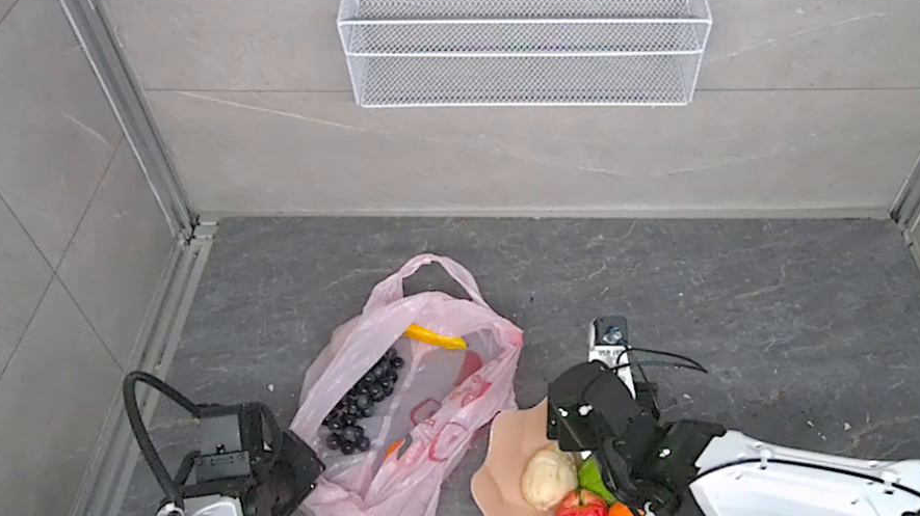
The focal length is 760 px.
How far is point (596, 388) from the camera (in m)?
0.652
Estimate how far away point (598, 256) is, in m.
1.181
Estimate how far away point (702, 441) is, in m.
0.638
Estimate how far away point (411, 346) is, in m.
1.071
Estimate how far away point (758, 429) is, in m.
0.995
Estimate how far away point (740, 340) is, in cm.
108.4
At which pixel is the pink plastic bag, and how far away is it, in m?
(408, 381), 1.036 m
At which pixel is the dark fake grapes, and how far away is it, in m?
(346, 425), 0.961 m
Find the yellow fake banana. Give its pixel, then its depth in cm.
(458, 342), 104.8 cm
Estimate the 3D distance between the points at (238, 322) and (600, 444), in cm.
64.7
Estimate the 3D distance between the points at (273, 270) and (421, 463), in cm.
44.9
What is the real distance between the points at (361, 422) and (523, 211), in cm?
45.8
